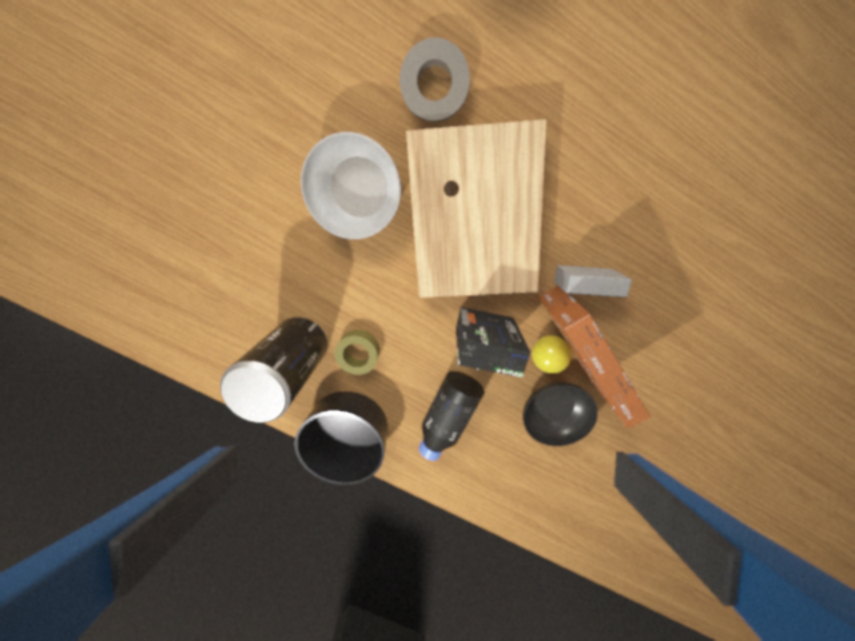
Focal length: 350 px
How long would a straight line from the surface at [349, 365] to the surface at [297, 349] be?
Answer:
roughly 7.8 cm
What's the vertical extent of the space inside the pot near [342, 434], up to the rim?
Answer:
roughly 4.5 cm
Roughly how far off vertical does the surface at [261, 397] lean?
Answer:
roughly 90 deg
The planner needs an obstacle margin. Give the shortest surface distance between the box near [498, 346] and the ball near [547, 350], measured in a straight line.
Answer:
roughly 2.7 cm
